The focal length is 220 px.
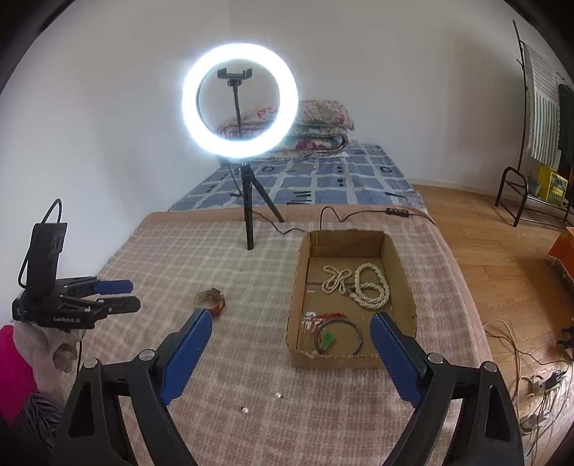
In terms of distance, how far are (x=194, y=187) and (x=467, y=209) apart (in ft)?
5.823

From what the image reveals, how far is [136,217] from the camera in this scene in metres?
0.682

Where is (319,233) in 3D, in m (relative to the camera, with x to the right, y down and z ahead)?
(0.062, -0.031, 0.443)

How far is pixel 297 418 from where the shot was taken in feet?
0.739

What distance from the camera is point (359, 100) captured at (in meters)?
1.257

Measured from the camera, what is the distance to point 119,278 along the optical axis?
479mm

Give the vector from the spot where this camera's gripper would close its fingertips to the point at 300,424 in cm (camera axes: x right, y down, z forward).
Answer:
(1.4, 18.9, 8.9)

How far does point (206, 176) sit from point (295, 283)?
40.14 inches

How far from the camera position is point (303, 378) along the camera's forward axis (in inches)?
10.74

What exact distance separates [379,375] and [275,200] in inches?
25.43

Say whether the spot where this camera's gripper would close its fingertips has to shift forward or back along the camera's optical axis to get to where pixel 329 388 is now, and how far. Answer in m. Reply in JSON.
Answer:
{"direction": "forward", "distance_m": 0.127}

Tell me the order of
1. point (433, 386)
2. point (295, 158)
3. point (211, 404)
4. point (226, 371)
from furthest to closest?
1. point (295, 158)
2. point (226, 371)
3. point (211, 404)
4. point (433, 386)

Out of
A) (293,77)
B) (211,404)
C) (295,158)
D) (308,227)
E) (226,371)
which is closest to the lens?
(211,404)

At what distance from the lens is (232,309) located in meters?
0.385

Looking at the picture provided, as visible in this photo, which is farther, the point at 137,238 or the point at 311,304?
the point at 137,238

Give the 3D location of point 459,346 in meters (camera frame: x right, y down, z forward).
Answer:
(0.274, 0.156, 0.250)

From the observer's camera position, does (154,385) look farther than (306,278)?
No

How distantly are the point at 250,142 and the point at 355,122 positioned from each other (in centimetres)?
131.1

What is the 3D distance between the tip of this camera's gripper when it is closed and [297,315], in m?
0.215

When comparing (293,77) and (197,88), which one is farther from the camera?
(197,88)

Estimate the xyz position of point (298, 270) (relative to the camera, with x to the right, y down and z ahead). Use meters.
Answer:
(0.017, 0.034, 0.366)

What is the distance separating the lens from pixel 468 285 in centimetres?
71.4

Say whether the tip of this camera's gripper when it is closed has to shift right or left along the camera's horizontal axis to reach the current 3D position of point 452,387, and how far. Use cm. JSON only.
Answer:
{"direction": "right", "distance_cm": 5.3}

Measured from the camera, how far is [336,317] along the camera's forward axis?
0.340 m

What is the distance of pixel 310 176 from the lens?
0.928 m

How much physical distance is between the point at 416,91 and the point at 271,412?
185.3cm

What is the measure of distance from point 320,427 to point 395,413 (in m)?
0.101
